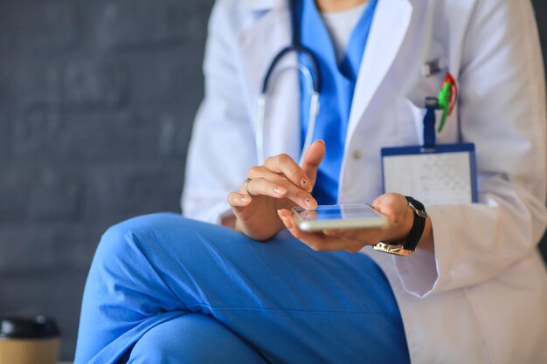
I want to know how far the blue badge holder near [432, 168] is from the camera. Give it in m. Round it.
1.54 m

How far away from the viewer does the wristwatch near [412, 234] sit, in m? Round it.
1.39 m

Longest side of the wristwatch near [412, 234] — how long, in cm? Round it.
7 cm

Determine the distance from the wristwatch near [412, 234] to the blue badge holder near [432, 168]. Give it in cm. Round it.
18 cm

